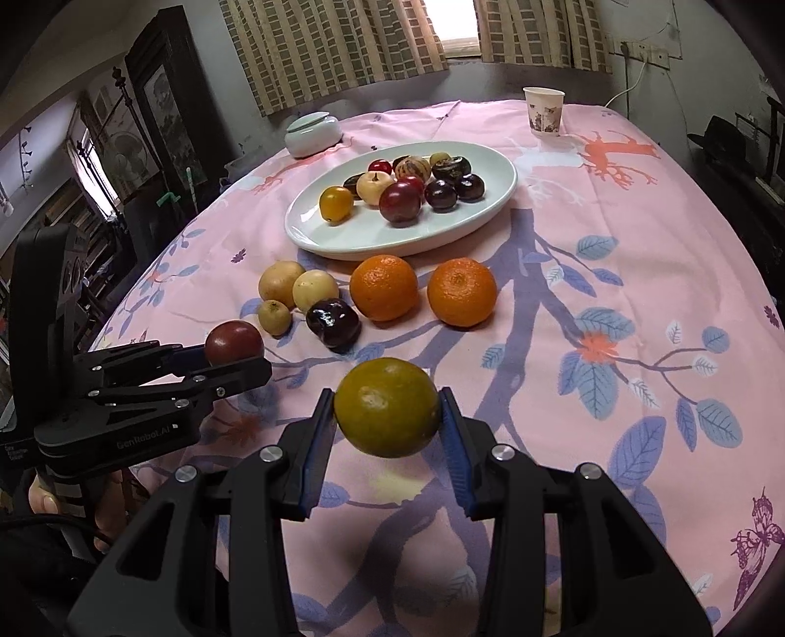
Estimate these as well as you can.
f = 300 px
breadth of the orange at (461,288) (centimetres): 4.4
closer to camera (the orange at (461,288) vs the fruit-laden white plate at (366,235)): orange
